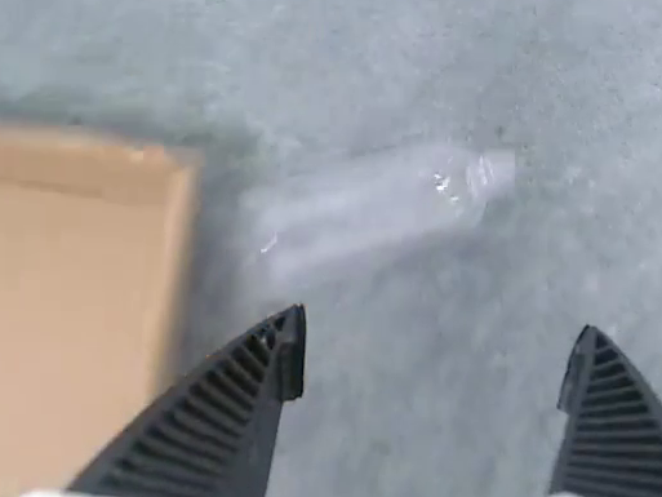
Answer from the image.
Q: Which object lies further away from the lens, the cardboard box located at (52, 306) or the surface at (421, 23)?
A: The surface at (421, 23).
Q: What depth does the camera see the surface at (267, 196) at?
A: Around 247mm.
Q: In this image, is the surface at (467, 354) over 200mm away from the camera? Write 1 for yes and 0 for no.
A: 1
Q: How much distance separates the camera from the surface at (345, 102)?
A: Around 259mm.
